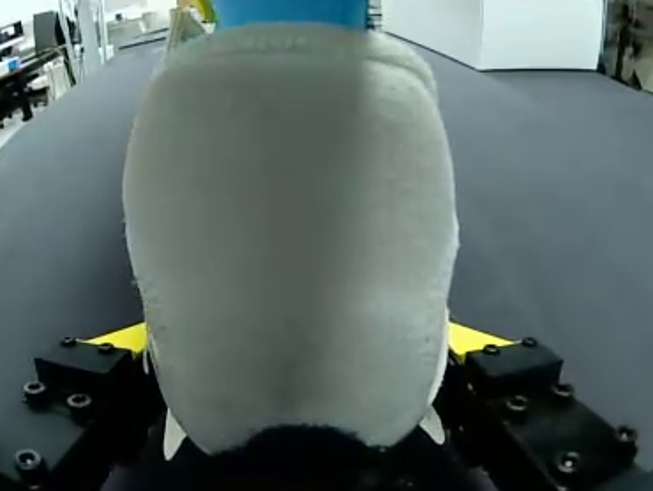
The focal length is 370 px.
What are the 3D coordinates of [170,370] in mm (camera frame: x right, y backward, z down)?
(-30, -67, 26)

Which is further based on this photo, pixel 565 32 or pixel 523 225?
pixel 565 32

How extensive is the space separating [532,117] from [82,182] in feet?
1.41

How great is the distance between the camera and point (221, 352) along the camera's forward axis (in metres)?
0.06

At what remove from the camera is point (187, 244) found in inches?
2.34

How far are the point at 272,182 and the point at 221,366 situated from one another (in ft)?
0.11

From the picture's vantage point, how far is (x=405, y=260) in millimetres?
63

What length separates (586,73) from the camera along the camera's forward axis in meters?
0.48

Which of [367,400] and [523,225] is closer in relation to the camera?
[367,400]

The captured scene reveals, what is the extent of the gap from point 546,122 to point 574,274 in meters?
0.22

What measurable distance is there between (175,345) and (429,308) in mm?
48

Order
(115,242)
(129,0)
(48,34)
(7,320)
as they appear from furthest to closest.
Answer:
(129,0), (48,34), (115,242), (7,320)

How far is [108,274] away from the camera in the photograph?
0.585 ft

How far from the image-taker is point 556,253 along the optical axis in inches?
6.98

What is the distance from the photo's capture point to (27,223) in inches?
8.46

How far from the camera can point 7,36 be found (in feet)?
9.84

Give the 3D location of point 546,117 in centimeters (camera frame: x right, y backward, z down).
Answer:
(23.4, -32.3, -12.3)

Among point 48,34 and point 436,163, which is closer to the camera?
point 436,163

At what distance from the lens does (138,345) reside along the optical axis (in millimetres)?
89

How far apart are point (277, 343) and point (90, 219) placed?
0.720ft

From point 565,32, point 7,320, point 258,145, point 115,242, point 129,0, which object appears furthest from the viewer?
point 129,0

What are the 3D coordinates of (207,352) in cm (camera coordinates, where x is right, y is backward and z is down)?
(-2.1, -6.3, 2.0)

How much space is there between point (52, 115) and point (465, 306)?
0.59 meters
